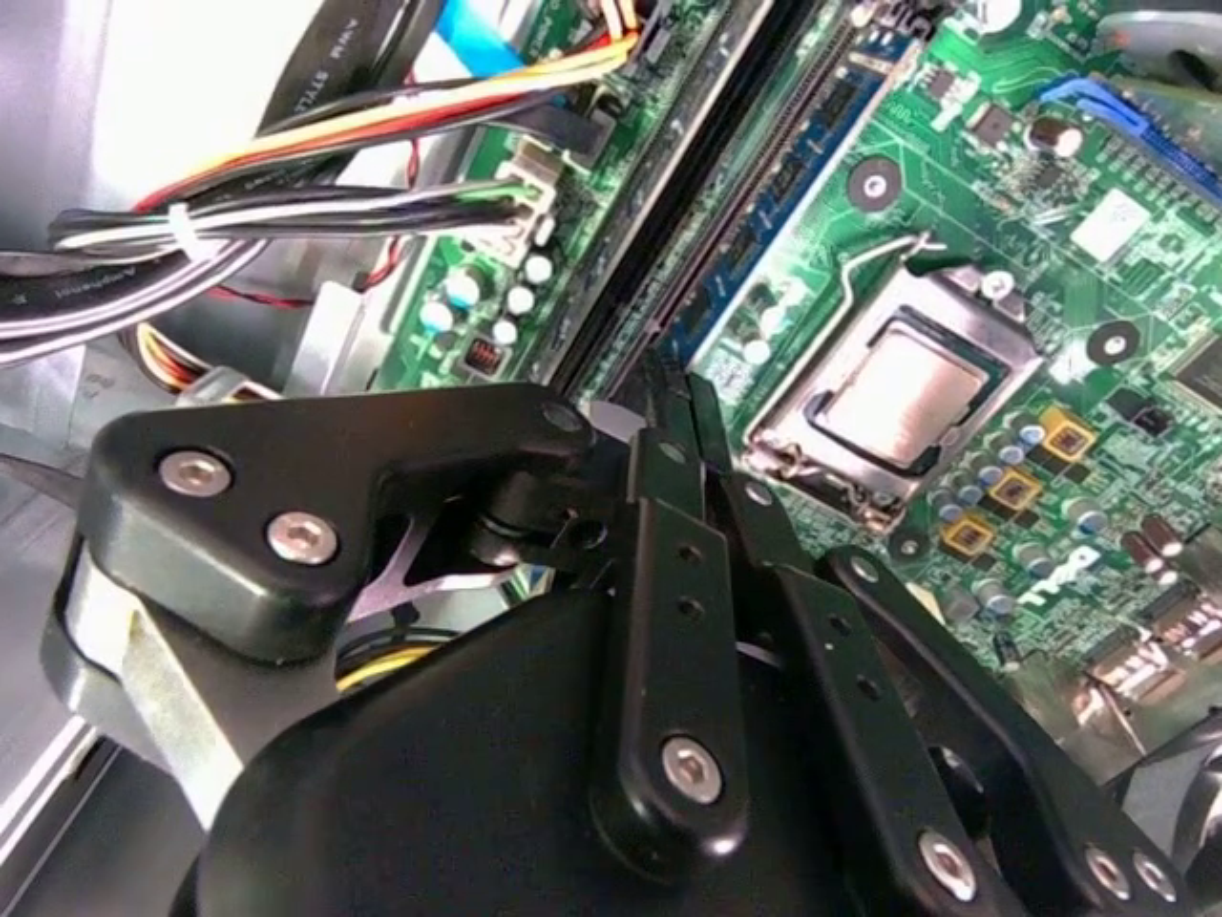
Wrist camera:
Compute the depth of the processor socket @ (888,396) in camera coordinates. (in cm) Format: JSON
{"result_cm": 18.9}

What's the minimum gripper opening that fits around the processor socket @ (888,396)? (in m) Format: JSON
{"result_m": 0.066}

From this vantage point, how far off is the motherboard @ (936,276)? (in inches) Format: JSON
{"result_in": 6.9}

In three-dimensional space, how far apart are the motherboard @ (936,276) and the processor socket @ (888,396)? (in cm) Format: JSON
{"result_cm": 3.1}

